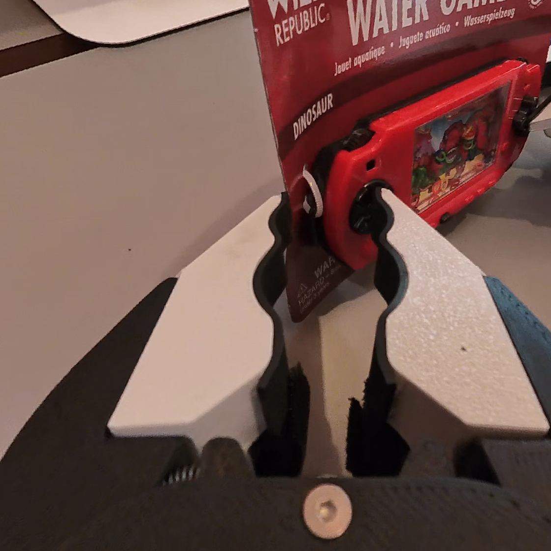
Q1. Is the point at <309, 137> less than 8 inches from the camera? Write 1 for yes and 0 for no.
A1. 1

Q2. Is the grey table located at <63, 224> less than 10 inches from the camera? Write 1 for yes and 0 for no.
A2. 1

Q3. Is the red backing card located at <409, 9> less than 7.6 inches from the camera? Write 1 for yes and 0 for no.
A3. 1

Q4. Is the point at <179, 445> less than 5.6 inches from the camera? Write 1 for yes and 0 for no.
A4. 1

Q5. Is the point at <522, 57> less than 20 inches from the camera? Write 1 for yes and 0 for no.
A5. 1

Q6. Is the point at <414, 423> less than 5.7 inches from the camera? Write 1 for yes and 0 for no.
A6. 1

